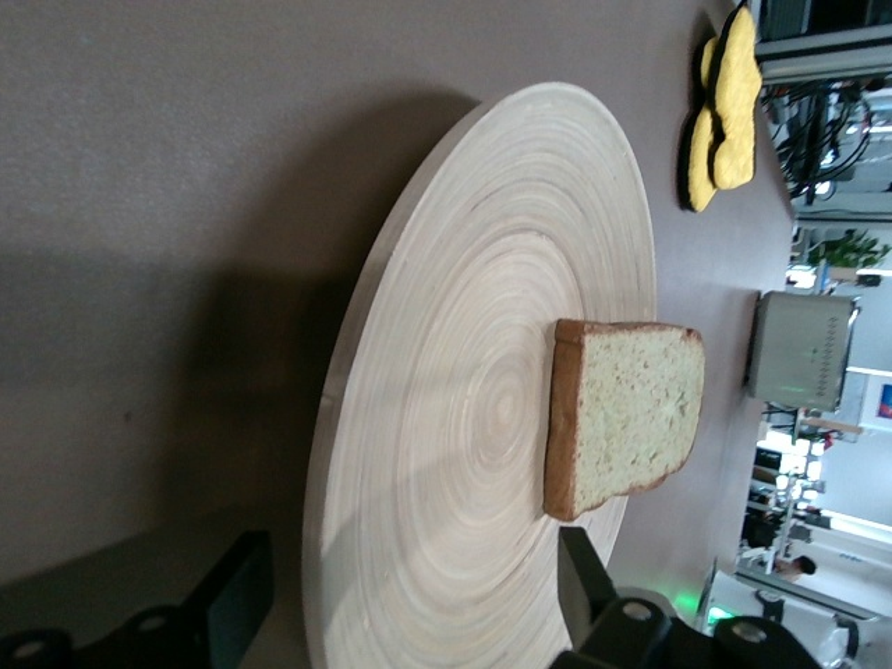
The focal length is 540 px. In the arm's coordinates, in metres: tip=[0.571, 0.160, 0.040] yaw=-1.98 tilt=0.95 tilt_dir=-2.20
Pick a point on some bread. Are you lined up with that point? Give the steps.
Bread: pixel (627, 379)
Spot straight below the gripper: (370, 523)
Error right in the image ≈ 0.205 m
Error up in the image ≈ -0.008 m (measured parallel to the ground, though from here the point appears above the landing spot)
Image right, in the arm's axes = (cos(yaw), sin(yaw)) = (cos(-1.98), sin(-1.98)) = (-0.398, -0.917)
Image up, in the arm's axes = (-sin(yaw), cos(yaw)) = (0.917, -0.398)
Move = error right × image right + error up × image up = 0.205 × (-0.398, -0.917) + (-0.008) × (0.917, -0.398) = (-0.089, -0.185) m
Goal = tip + move = (0.571, 0.160) + (-0.089, -0.185) = (0.482, -0.025) m
Length of the move = √((-0.089)² + (-0.185)²) = 0.205 m
Lined up (within 0.02 m)? 0.205 ≥ 0.02, so no
